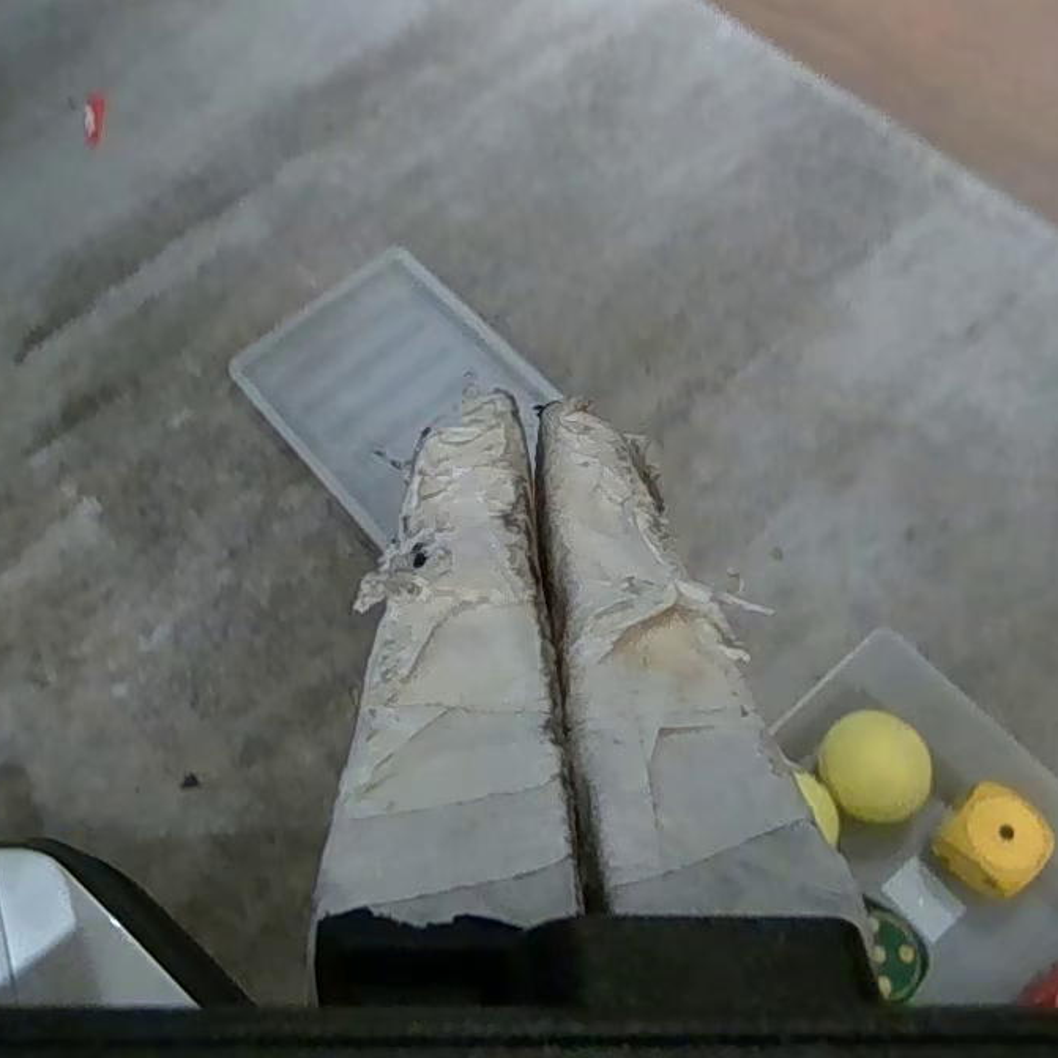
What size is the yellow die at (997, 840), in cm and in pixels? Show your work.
Physical size ≈ 6.0 cm
Endpoints: (963, 881), (1029, 803)
Size in the image = √((1029 − 963)² + (881 − 803)²) = 102 px
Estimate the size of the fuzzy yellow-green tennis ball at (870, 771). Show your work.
Physical size ≈ 6.2 cm
Endpoints: (839, 803), (912, 730)
Size in the image = √((912 − 839)² + (803 − 730)²) = 103 px
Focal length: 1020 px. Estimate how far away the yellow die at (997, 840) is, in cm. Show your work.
Depth = focal length × physical size ÷ size in the image = 1020 × 6.0 ÷ 102 = 60.0 cm
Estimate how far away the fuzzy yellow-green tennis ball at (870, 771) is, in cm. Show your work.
Depth = focal length × physical size ÷ size in the image = 1020 × 6.2 ÷ 103 = 61.4 cm
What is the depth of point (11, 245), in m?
0.938
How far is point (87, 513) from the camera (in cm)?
80.3
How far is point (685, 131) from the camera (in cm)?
90.4
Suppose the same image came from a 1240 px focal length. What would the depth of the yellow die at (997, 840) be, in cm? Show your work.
Depth = focal length × physical size ÷ size in the image = 1240 × 6.0 ÷ 102 = 72.9 cm
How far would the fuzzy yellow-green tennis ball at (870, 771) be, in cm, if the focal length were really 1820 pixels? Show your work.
Depth = focal length × physical size ÷ size in the image = 1820 × 6.2 ÷ 103 = 109.6 cm
